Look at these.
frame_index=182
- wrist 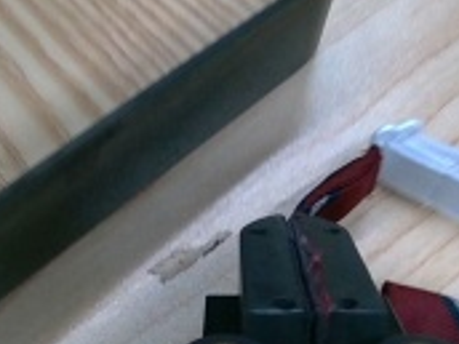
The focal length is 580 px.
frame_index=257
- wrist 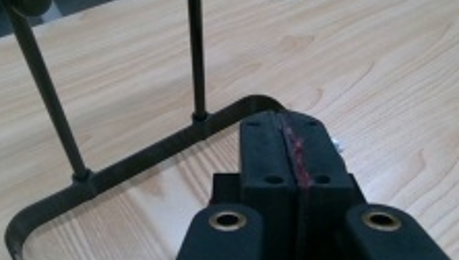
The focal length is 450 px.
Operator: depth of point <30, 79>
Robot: 40 cm
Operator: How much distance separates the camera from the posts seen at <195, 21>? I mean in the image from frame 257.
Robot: 26 cm
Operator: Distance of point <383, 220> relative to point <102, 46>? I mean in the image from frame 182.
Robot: 7 cm
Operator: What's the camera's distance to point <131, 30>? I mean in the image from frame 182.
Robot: 14 cm
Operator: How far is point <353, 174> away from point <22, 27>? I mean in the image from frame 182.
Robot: 8 cm
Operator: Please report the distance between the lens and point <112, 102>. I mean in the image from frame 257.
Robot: 38 cm
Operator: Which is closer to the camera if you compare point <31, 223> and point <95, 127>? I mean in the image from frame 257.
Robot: point <31, 223>
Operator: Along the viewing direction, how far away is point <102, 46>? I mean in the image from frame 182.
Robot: 13 cm
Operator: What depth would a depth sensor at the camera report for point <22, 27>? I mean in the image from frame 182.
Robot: 13 cm
